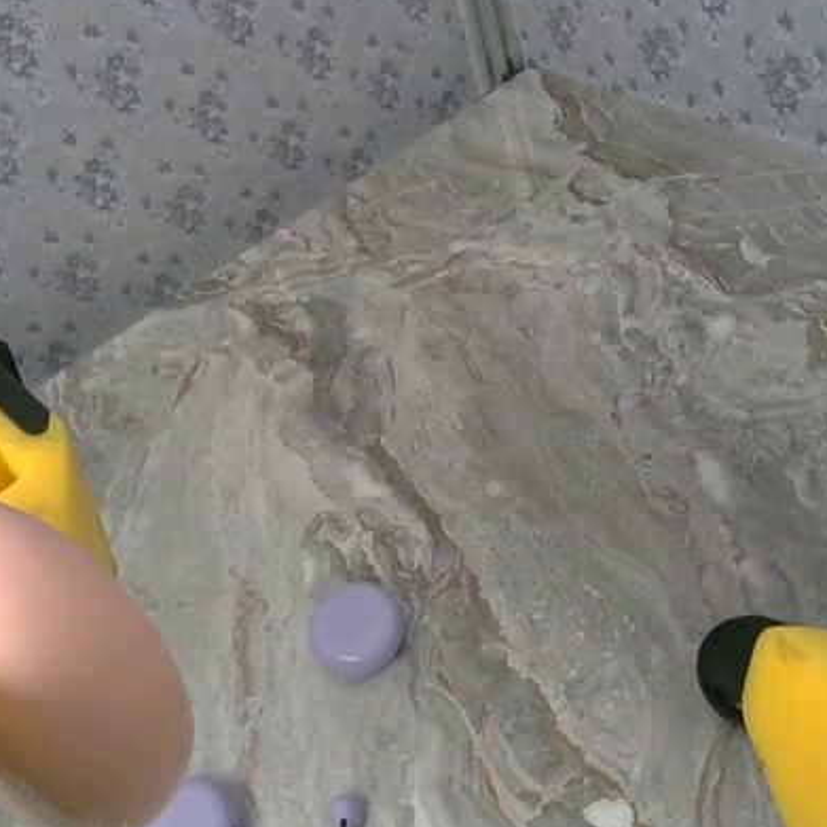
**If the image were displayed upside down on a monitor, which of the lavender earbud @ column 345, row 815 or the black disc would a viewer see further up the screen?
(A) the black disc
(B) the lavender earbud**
(B) the lavender earbud

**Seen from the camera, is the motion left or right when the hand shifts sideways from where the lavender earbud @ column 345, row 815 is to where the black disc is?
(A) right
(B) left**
(A) right

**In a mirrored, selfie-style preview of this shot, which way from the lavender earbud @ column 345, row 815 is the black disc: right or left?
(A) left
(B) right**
(A) left

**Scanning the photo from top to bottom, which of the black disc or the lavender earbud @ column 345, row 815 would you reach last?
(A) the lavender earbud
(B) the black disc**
(A) the lavender earbud

